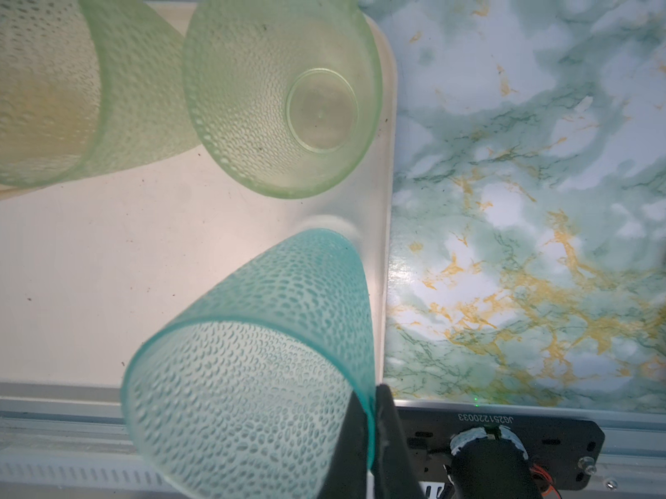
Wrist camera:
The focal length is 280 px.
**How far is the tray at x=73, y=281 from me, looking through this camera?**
241 millimeters

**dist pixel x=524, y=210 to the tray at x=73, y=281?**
338 millimeters

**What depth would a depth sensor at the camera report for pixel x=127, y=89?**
97 millimeters

